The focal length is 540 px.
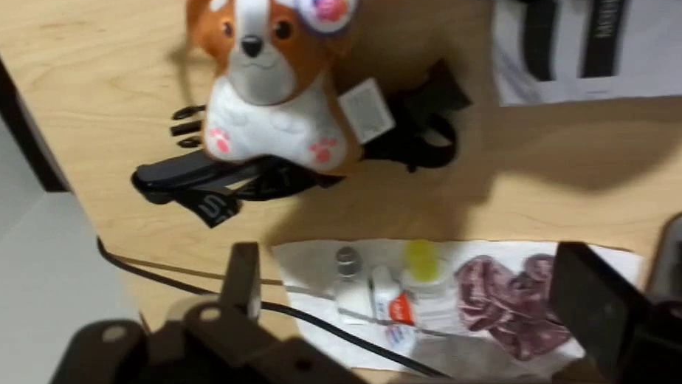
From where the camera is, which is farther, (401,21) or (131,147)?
(131,147)

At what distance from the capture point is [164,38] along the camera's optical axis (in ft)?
1.17

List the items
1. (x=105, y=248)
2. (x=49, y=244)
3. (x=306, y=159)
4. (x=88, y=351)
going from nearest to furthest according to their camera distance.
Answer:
(x=88, y=351) < (x=306, y=159) < (x=105, y=248) < (x=49, y=244)

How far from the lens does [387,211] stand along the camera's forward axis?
415mm

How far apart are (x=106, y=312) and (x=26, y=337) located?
0.526 ft

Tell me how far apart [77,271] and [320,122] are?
3.610 feet

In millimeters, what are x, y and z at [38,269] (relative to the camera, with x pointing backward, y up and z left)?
(-1214, -179, 703)

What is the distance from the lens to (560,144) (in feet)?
1.17

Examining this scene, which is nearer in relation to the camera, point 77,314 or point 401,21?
point 401,21

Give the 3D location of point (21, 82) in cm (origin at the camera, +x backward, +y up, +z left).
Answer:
(-39.8, 8.3, 24.2)

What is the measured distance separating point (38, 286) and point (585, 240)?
116.5 cm

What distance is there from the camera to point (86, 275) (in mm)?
1199

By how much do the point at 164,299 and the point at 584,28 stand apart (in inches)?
16.73

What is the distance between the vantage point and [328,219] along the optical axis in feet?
1.41

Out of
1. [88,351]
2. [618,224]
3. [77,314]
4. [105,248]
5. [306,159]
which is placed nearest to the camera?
[88,351]

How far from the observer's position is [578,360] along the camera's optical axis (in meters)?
0.46

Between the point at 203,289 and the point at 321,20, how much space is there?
313mm

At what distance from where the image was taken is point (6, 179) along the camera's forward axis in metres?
1.32

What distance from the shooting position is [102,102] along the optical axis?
396 millimetres

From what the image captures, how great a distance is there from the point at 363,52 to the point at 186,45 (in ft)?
0.39

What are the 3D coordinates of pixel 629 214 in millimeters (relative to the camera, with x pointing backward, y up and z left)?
(-382, -16, -196)

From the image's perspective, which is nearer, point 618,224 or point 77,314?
point 618,224

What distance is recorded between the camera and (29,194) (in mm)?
1394
